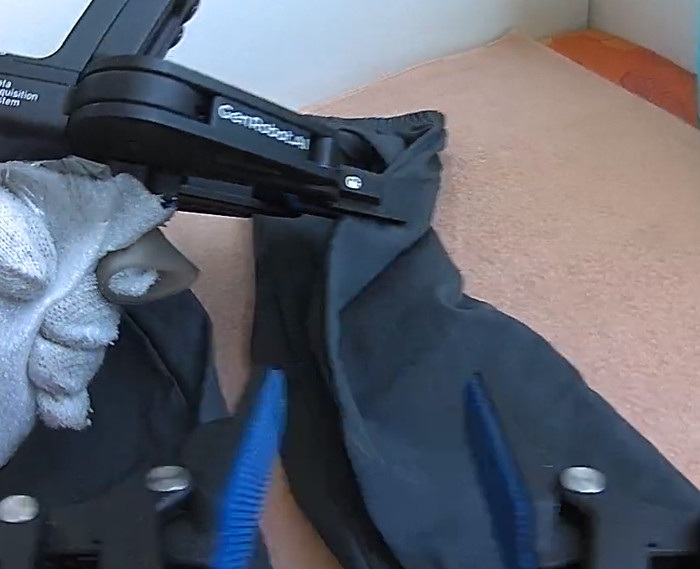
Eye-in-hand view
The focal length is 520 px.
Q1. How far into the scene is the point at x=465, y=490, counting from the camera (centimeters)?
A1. The camera is 16.5 centimeters from the point at x=465, y=490.

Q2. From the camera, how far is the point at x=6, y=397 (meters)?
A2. 0.134 meters.

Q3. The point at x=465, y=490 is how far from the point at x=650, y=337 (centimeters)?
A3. Best guess: 10.1 centimeters.

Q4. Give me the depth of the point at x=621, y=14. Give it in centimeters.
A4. It's roughly 35.2 centimeters from the lens.

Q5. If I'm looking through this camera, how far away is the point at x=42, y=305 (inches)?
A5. Looks like 5.5 inches.

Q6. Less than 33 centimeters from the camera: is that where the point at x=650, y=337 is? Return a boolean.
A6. True

